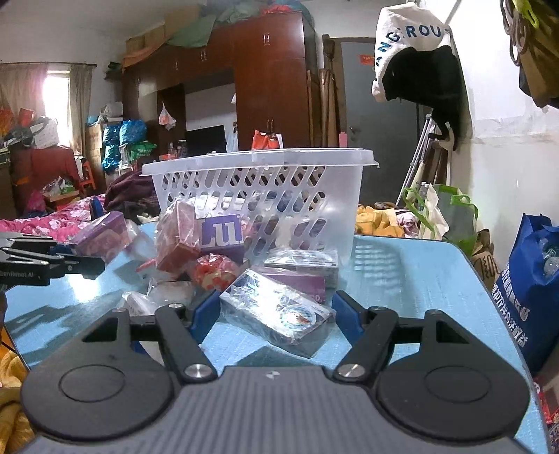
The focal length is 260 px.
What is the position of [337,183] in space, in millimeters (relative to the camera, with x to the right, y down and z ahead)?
(58, -47, 242)

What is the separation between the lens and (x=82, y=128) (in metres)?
2.765

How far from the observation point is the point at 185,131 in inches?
127.68

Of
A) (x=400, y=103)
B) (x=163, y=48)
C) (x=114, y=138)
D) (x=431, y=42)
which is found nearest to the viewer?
(x=431, y=42)

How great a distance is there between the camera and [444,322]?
0.073m

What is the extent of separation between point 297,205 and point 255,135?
8.076 ft

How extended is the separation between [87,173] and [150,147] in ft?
3.507

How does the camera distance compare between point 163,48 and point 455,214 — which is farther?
point 163,48

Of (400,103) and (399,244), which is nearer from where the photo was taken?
(399,244)

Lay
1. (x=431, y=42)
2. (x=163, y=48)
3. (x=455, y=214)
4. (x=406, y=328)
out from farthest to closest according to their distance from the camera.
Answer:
(x=163, y=48), (x=431, y=42), (x=455, y=214), (x=406, y=328)

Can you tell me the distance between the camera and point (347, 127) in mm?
2507

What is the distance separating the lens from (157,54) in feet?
8.431

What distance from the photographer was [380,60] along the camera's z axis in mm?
1003

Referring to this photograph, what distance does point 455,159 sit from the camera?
116.6cm

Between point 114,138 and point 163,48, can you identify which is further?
point 114,138

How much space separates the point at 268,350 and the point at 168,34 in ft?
12.326

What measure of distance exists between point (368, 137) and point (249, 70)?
1.431 m

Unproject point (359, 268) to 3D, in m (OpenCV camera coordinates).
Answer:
(0.094, 0.040, 0.284)

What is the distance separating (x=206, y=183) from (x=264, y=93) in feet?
8.197

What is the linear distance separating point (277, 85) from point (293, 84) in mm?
170

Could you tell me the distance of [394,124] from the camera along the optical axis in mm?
2339

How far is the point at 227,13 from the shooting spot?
213.3 centimetres

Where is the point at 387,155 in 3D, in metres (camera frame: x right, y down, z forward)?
(1.157, -0.812, 2.462)
